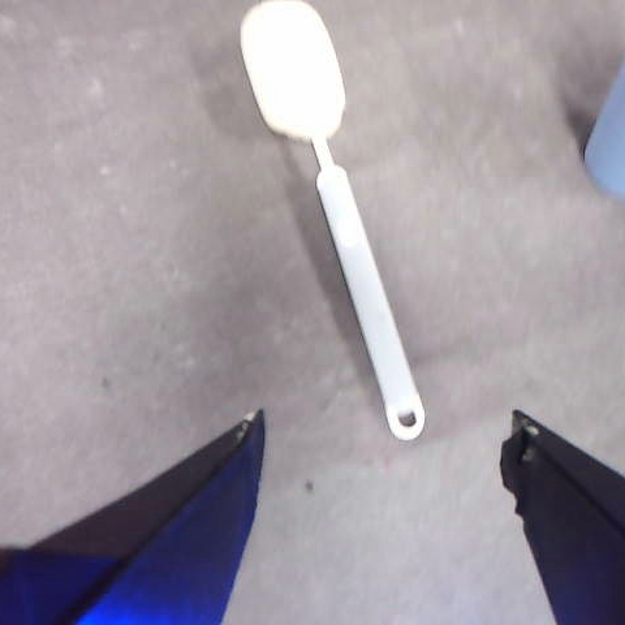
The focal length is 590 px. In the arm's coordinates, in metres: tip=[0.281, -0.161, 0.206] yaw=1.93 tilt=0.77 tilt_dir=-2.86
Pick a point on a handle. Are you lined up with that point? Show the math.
Handle: at (401, 400)
Spot straight below the gripper: (360, 512)
Offset right in the picture ≈ 0.022 m
Offset up in the picture ≈ 0.058 m
Picture right, in the arm's axes = (cos(yaw), sin(yaw)) = (cos(1.93), sin(1.93)) = (-0.352, 0.936)
Picture up, in the arm's axes = (-sin(yaw), cos(yaw)) = (-0.936, -0.352)
Move = offset right × picture right + offset up × picture up = 0.022 × (-0.352, 0.936) + 0.058 × (-0.936, -0.352) = (-0.062, 0.000) m
Target = tip + move = (0.281, -0.161) + (-0.062, 0.000) = (0.219, -0.161) m
Length of the move = √((-0.062)² + 0.000²) = 0.062 m
Lined up (within 0.02 m)? 0.062 ≥ 0.02, so no
